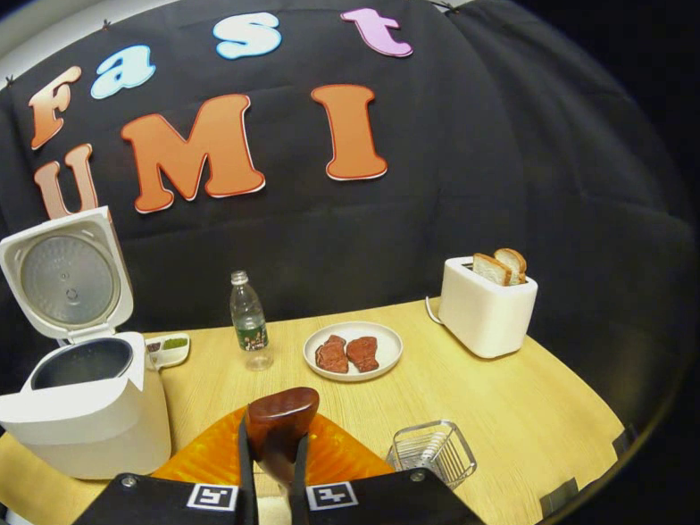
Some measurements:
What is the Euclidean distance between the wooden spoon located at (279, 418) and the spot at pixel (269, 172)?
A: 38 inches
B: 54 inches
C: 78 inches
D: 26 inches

D

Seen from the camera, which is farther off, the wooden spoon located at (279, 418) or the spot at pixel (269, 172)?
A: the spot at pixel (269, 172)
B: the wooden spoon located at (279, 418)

A

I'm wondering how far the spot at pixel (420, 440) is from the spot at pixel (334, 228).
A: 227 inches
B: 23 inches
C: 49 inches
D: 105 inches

B

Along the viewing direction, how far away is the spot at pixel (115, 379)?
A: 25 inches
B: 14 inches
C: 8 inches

C

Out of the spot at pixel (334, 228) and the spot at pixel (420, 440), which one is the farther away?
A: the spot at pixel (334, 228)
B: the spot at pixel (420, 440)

A

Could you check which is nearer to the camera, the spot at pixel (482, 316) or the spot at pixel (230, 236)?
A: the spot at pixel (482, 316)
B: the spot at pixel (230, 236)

A

